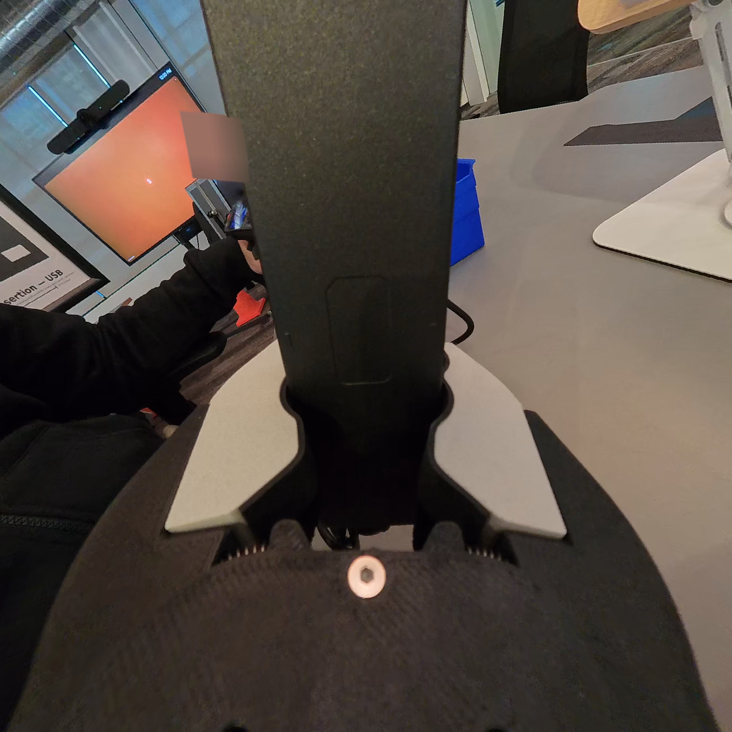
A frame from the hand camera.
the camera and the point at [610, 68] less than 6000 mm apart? Yes.
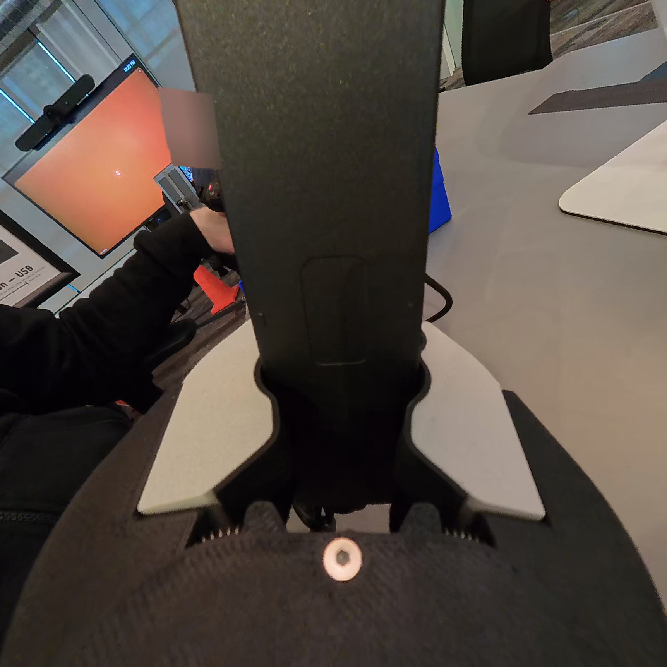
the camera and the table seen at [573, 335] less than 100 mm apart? No.
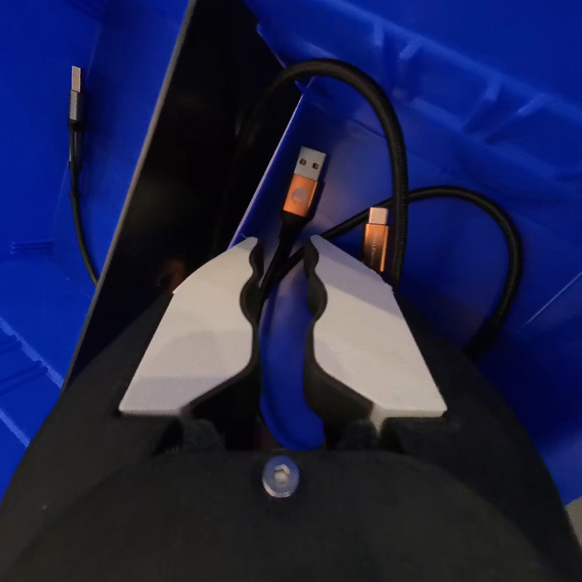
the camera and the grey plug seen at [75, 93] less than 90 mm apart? No.
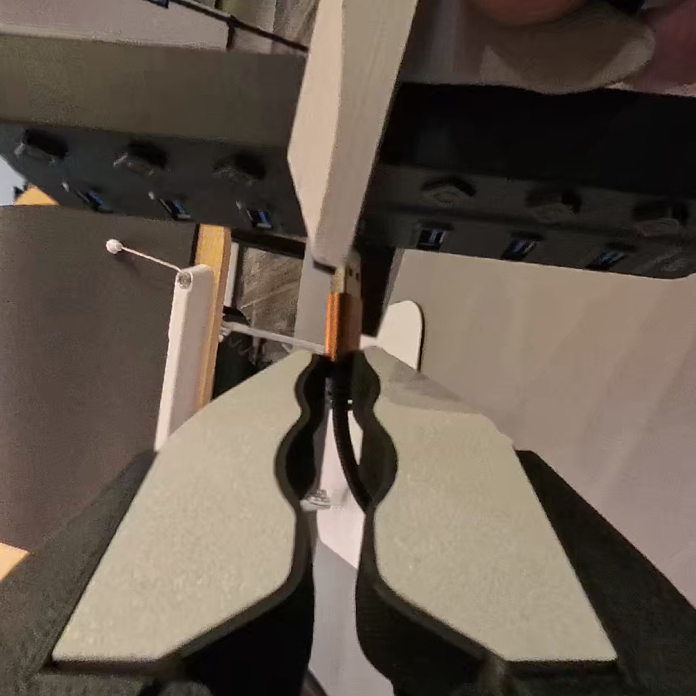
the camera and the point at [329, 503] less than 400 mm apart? No.
